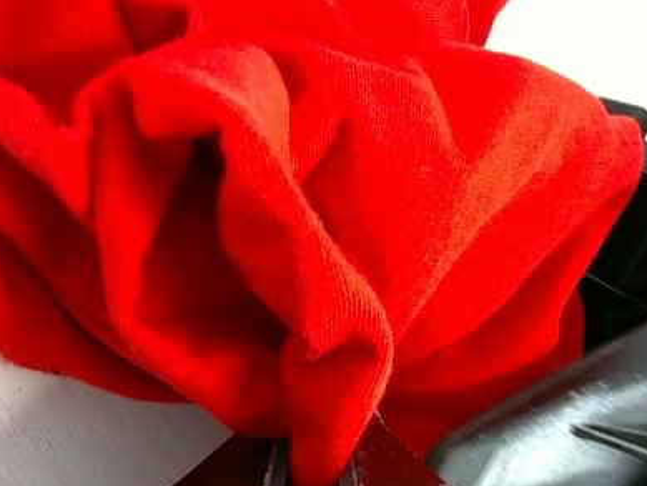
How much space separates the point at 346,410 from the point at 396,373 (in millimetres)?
48

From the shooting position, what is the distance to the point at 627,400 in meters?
0.132

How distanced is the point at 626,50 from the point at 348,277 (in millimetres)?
308

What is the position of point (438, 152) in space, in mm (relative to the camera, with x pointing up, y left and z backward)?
(15, -20, -116)

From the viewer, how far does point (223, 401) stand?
105 millimetres

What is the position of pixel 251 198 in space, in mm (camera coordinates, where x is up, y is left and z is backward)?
(6, 11, -99)

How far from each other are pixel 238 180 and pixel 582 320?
4.97 inches

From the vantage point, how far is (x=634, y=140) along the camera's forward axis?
6.00 inches

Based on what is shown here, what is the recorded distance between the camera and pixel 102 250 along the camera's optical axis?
0.317 feet

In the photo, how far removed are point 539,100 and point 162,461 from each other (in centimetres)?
10.1

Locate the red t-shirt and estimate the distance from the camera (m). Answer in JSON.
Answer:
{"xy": [286, 155], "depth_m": 0.105}

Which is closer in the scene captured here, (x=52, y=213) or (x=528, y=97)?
(x=52, y=213)

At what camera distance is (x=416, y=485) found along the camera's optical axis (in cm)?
8.2

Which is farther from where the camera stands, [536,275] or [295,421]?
[536,275]

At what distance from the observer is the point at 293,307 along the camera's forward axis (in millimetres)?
103

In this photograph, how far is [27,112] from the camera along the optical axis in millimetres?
99

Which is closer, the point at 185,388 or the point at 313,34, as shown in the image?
the point at 185,388

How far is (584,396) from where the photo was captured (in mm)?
131
